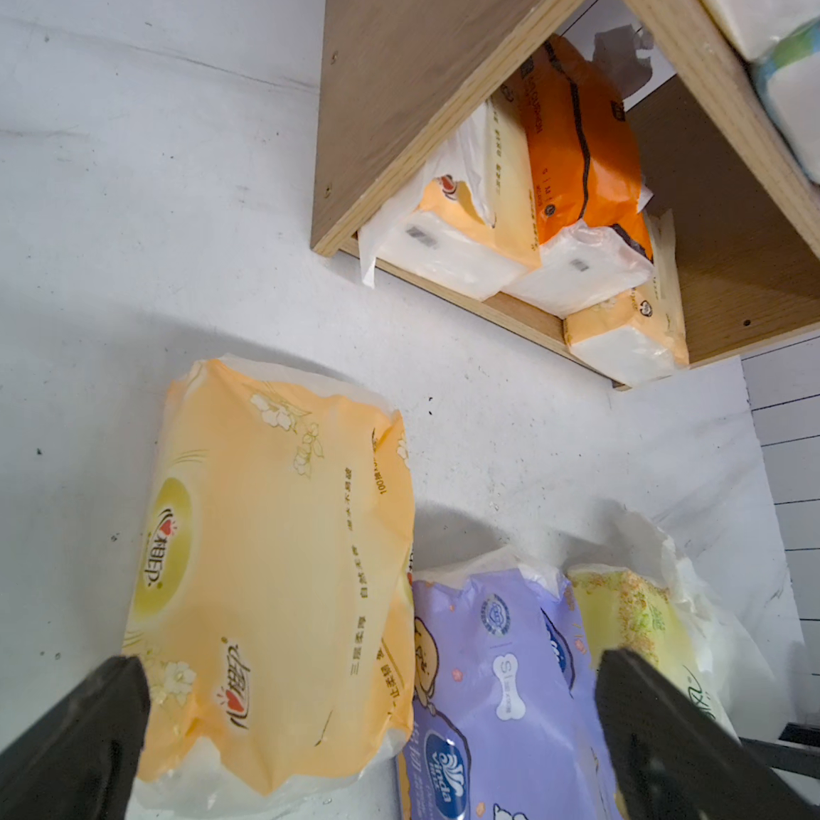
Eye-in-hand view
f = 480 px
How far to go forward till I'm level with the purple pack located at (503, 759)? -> The purple pack located at (503, 759): 4.3 cm.
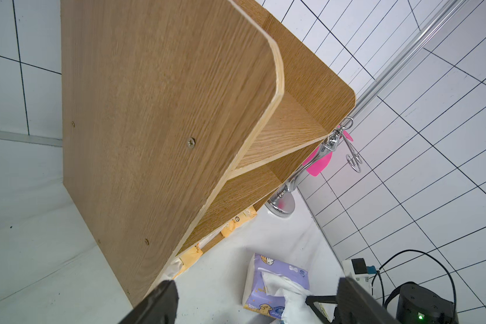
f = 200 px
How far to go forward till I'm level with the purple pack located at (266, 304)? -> The purple pack located at (266, 304): 18.0 cm.
